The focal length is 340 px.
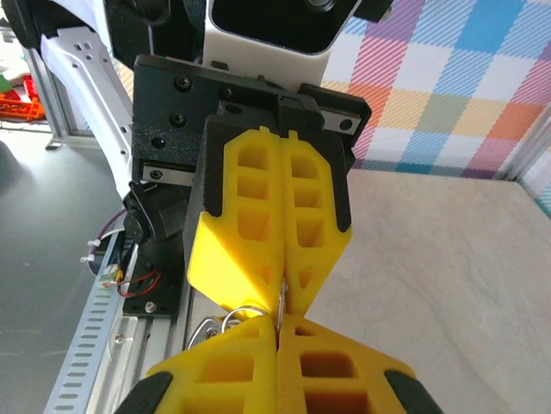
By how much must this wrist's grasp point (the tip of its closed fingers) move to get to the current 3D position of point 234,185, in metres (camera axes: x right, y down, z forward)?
(-0.013, -0.042, 0.011)

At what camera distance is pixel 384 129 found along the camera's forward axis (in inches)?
29.06

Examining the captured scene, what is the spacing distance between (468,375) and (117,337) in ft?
1.461

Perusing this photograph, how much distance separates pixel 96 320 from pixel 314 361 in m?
0.429

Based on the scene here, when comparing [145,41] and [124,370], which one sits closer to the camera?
[145,41]

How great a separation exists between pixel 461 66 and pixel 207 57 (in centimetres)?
67.9

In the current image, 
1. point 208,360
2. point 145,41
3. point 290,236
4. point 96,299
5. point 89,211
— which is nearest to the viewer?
point 208,360

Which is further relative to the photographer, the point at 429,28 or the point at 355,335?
the point at 429,28

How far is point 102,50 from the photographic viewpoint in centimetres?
38.9

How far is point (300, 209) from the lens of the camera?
108 mm

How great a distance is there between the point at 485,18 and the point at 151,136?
0.692 m

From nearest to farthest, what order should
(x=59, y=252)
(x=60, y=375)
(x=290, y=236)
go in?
1. (x=290, y=236)
2. (x=60, y=375)
3. (x=59, y=252)

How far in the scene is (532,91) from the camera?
0.694 m

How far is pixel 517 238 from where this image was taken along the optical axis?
0.642m

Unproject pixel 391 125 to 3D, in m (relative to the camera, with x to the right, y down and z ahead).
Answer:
(0.259, -0.179, 0.730)

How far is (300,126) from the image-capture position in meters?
0.124

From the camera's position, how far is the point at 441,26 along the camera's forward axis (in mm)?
593

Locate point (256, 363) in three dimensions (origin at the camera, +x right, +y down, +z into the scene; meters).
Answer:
(-0.003, 0.031, 0.068)

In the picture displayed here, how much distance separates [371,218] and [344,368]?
0.580 metres

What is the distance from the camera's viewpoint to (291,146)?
118 mm

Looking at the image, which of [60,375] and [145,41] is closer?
[145,41]

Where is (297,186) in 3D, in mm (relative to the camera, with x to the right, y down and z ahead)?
(9, -7, 111)

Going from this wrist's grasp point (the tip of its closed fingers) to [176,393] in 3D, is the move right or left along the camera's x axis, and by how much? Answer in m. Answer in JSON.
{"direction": "left", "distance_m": 0.018}

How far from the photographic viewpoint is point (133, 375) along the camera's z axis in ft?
1.250

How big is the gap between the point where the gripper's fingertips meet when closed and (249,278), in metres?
0.018

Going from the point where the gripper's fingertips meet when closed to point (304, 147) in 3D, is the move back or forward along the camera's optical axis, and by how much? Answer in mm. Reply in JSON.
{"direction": "forward", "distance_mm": 26}

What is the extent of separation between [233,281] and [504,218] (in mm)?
757
